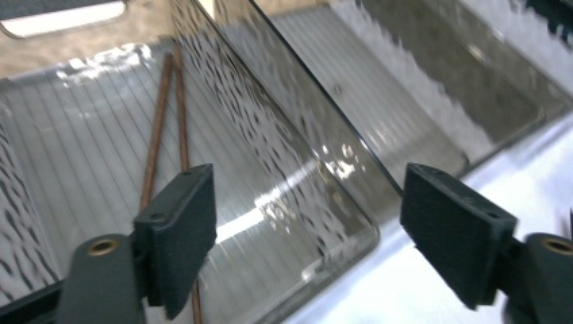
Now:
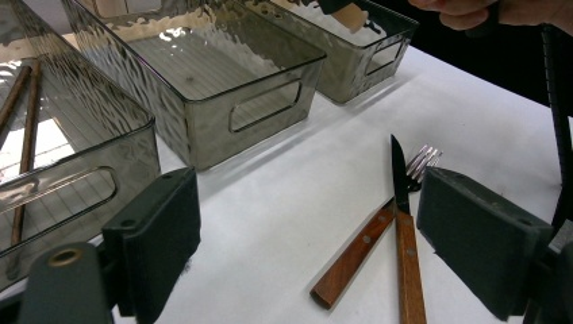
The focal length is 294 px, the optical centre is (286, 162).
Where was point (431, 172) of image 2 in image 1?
on the gripper
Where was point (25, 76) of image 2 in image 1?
[169, 68]
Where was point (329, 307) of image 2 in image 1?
out of view
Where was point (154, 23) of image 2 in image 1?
out of view
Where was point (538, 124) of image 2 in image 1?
out of view
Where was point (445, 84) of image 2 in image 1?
out of view
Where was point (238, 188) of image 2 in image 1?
[401, 262]
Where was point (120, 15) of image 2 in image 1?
out of view
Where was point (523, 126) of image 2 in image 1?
out of view
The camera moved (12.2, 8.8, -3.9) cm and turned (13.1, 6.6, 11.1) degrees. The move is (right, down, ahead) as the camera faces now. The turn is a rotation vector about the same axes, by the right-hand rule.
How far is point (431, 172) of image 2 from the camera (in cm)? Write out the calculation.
Same point in image 1: it moves with the camera, so can't triangulate
Depth: about 9.0 cm
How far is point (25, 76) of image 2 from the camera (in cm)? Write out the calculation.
Same point in image 1: (169, 68)
Lens distortion: small
Corrected for the turn = (169, 68) rotated by (-13.1, -6.6, -11.1) degrees = (123, 162)
Parallax in x = 123 - 25 = 98 px
Pixels from centre = 123 - 286 = -163 px
Depth = (focal length * move right - pixels from centre * move ahead) / parallax = (294 * 12.2 - (-163) * (-3.9)) / 98 = (3586.8 - 635.7) / 98 = 2951.1 / 98 = 30.1 cm
